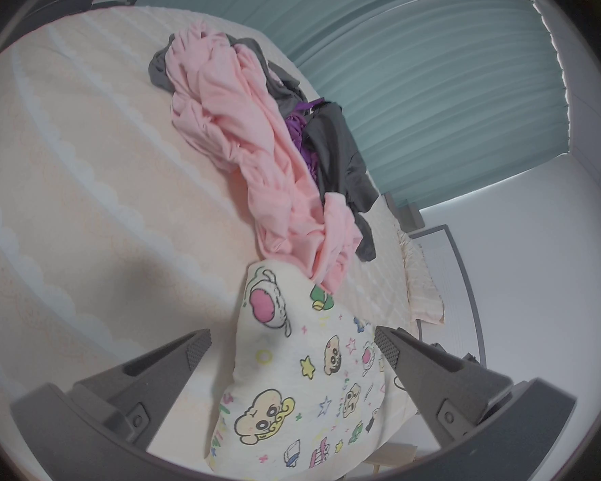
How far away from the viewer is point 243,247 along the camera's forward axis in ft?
0.57

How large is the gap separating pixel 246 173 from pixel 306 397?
0.668 feet

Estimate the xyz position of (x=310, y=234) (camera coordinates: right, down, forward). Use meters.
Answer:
(0.009, -0.006, 0.171)

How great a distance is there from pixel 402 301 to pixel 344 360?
2.416ft

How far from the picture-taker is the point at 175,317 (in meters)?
0.10

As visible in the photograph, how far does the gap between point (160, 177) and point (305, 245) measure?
0.15 meters

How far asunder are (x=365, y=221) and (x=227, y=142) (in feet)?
1.37

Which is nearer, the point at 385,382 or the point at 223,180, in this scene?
the point at 223,180

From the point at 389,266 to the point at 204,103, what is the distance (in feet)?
2.55

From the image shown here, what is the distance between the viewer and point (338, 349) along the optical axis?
185mm

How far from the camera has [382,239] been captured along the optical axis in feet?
2.47

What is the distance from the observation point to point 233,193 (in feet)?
0.61

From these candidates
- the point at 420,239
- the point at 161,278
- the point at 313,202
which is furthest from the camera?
the point at 420,239

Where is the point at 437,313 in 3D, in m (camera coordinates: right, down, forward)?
(0.923, 0.483, 0.955)

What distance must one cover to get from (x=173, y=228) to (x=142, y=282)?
0.162ft

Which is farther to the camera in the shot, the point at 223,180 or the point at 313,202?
the point at 313,202

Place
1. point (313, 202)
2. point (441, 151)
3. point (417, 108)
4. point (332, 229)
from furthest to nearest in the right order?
point (441, 151)
point (417, 108)
point (313, 202)
point (332, 229)

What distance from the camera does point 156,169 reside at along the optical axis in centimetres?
12.1

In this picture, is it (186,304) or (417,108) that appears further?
(417,108)

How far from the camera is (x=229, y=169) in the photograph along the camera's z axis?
183 mm

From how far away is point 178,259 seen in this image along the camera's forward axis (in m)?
0.12

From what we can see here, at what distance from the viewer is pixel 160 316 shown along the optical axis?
97mm

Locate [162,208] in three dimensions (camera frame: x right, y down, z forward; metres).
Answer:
(-0.112, -0.027, 0.119)
